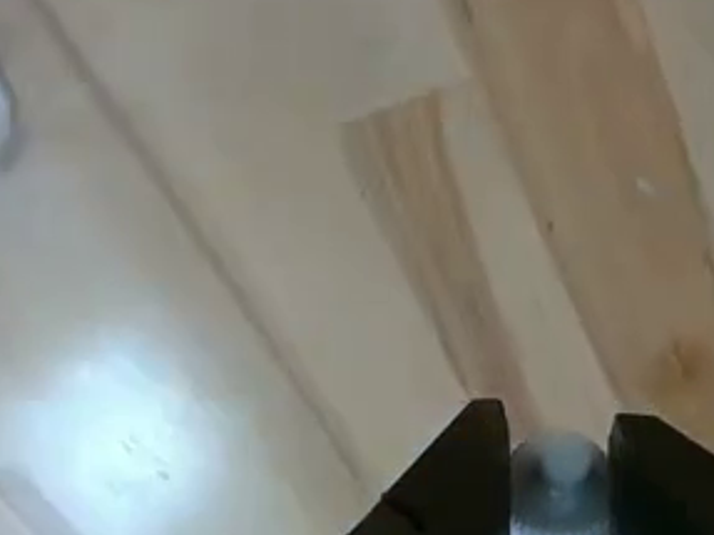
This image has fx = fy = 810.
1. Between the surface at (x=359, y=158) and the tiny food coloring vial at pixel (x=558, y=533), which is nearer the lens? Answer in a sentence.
That would be the tiny food coloring vial at pixel (x=558, y=533).
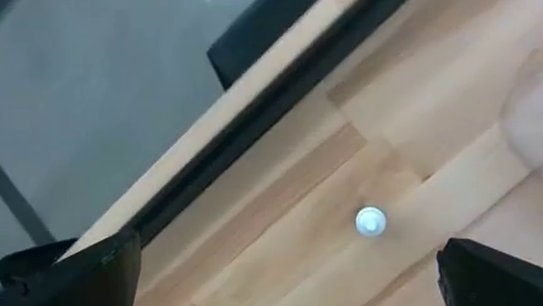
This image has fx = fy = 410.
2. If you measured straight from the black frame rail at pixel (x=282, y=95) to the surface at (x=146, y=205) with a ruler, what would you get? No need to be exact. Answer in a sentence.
My estimate is 12 centimetres.
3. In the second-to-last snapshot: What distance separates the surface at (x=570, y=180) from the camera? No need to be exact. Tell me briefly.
Somewhere near 20 centimetres.
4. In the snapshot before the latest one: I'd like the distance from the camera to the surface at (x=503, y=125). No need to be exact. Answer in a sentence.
It's roughly 20 centimetres from the lens.
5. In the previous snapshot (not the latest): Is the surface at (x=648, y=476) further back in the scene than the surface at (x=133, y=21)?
nope
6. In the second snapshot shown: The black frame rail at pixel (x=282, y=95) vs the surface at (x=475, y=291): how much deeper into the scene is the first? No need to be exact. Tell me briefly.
by 18 centimetres
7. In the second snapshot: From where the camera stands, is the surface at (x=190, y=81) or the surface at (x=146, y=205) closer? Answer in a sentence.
I'd say the surface at (x=146, y=205).
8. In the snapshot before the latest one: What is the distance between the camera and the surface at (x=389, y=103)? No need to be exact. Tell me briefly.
Approximately 21 centimetres.
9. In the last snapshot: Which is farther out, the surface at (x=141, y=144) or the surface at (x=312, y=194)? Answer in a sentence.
The surface at (x=141, y=144) sits farther back.
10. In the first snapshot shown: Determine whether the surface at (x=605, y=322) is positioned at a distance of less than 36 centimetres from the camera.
yep
